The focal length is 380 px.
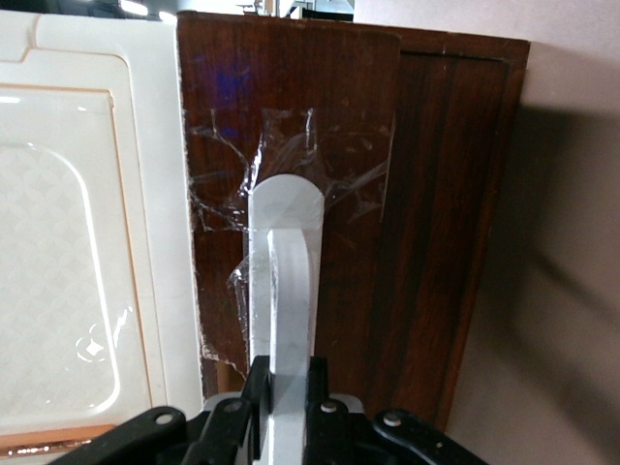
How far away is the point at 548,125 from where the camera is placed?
217 millimetres

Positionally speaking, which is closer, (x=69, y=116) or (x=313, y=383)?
(x=313, y=383)

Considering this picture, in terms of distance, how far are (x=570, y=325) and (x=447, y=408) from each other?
0.551 ft

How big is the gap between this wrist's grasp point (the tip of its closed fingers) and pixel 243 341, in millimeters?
26

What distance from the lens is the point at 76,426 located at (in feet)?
0.982

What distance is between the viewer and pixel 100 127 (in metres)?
0.228

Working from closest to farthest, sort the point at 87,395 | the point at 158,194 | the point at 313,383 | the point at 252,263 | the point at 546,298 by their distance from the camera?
the point at 313,383, the point at 252,263, the point at 546,298, the point at 158,194, the point at 87,395

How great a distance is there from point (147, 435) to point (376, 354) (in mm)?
229

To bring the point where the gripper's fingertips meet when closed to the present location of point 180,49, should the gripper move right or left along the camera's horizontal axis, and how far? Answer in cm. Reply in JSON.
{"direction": "left", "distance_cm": 3.4}

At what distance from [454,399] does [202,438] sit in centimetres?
29.4

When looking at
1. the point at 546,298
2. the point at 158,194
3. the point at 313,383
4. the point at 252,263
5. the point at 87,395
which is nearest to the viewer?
the point at 313,383

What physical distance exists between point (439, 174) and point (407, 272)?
75 millimetres

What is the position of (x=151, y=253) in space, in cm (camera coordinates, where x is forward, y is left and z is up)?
(25.8, 11.1, -1.0)

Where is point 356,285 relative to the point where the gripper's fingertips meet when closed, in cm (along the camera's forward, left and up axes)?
(1.0, -3.2, 3.1)

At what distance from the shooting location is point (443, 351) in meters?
0.311

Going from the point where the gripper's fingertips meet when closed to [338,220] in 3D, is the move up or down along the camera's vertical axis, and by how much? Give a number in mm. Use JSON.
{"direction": "up", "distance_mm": 60}

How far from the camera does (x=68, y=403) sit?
0.290 m

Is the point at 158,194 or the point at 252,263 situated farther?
the point at 158,194

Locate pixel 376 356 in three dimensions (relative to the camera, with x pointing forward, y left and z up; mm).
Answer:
(304, -51, -95)

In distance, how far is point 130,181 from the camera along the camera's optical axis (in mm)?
241

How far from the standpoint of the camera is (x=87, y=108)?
224 mm

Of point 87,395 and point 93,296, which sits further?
point 87,395

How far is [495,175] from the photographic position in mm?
260

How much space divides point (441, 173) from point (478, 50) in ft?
0.256

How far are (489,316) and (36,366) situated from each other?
1.106 ft

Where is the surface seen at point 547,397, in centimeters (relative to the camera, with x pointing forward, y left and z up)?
(22.0, -13.9, -9.4)

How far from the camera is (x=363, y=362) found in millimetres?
192
